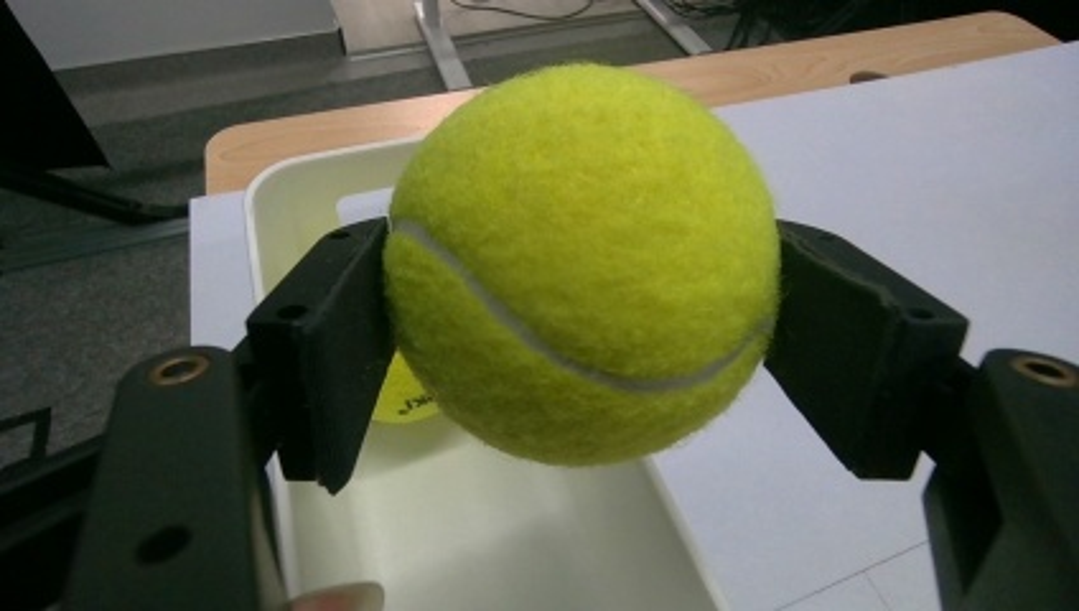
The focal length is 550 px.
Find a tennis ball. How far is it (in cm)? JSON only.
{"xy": [581, 245], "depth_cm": 7.9}
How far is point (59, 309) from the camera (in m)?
1.07
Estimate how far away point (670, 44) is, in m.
1.81
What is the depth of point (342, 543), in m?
0.22
